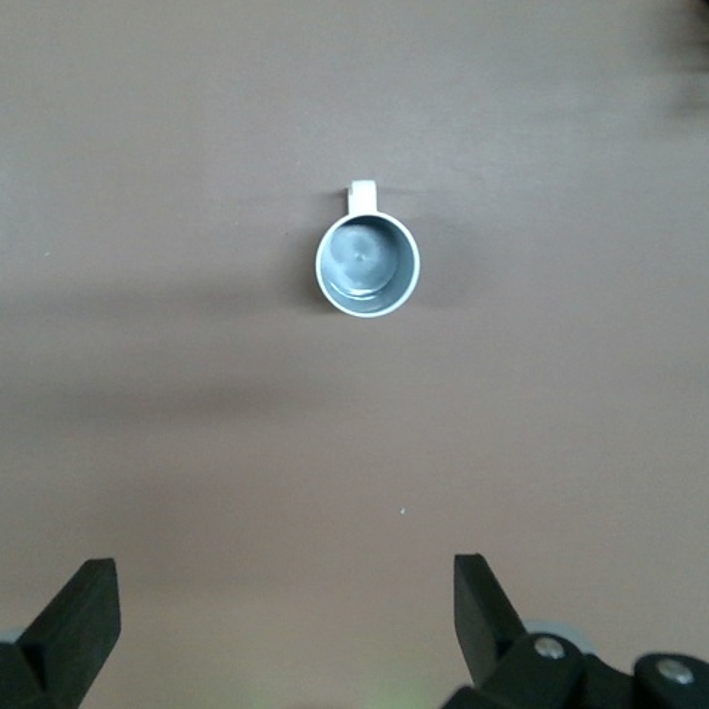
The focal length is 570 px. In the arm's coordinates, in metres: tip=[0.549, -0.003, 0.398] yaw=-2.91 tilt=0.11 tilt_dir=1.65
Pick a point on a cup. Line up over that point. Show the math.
Cup: at (367, 257)
Going straight down, the gripper lands at: (317, 324)
Gap right in the image ~ 0.048 m
Gap up in the image ~ 0.064 m
Image right, in the arm's axes = (cos(yaw), sin(yaw)) = (cos(-2.91), sin(-2.91)) = (-0.973, -0.230)
Image up, in the arm's axes = (-sin(yaw), cos(yaw)) = (0.230, -0.973)
Move = gap right * image right + gap up * image up = 0.048 * (-0.973, -0.230) + 0.064 * (0.230, -0.973) = (-0.032, -0.073) m
Target = tip + move = (0.549, -0.003) + (-0.032, -0.073) = (0.517, -0.076) m
Length of the move = sqrt((-0.032)**2 + (-0.073)**2) = 0.080 m
Already lined up (within 0.02 m)? 0.080 >= 0.02, so no
